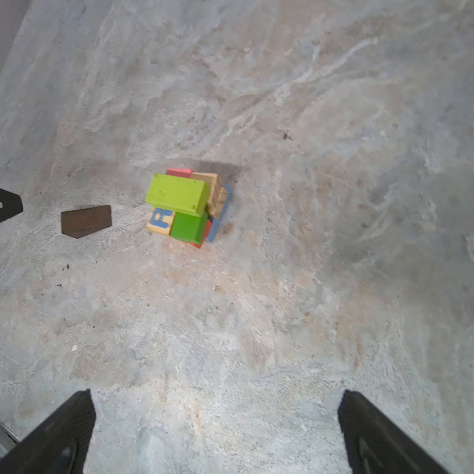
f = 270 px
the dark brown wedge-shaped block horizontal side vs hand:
left
